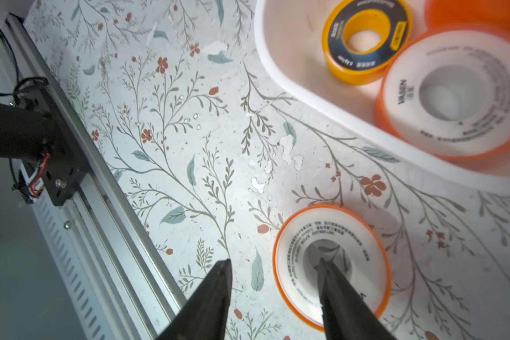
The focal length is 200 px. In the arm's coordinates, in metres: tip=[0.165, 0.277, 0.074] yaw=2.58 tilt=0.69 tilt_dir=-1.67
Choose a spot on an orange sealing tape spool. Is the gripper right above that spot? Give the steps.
Orange sealing tape spool: pixel (325, 231)
Spot straight below the gripper: (294, 252)
Offset right in the picture ≈ 0.021 m
Offset up in the picture ≈ 0.013 m
Picture right, in the arm's axes = (cos(yaw), sin(yaw)) = (cos(2.58), sin(2.58)) = (-0.846, 0.533)
Picture up, in the arm's axes = (-sin(yaw), cos(yaw)) = (-0.533, -0.846)
Move = offset right × picture right + offset up × picture up = 0.021 × (-0.846, 0.533) + 0.013 × (-0.533, -0.846) = (-0.025, 0.000) m
Target = tip + move = (0.165, 0.277) + (-0.025, 0.000) = (0.140, 0.277) m
Distance to move = √((-0.025)² + 0.000²) = 0.025 m
Lined up (within 0.02 m)? 0.025 ≥ 0.02, so no
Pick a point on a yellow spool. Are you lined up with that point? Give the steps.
Yellow spool: pixel (377, 12)
Spot straight below the gripper: (294, 252)
Offset right in the picture ≈ 0.059 m
Offset up in the picture ≈ 0.147 m
Picture right, in the arm's axes = (cos(yaw), sin(yaw)) = (cos(2.58), sin(2.58)) = (-0.846, 0.533)
Picture up, in the arm's axes = (-sin(yaw), cos(yaw)) = (-0.533, -0.846)
Move = offset right × picture right + offset up × picture up = 0.059 × (-0.846, 0.533) + 0.147 × (-0.533, -0.846) = (-0.128, -0.093) m
Target = tip + move = (0.165, 0.277) + (-0.128, -0.093) = (0.037, 0.184) m
Distance to move = √((-0.128)² + (-0.093)²) = 0.158 m
Lined up (within 0.02 m)? 0.158 ≥ 0.02, so no
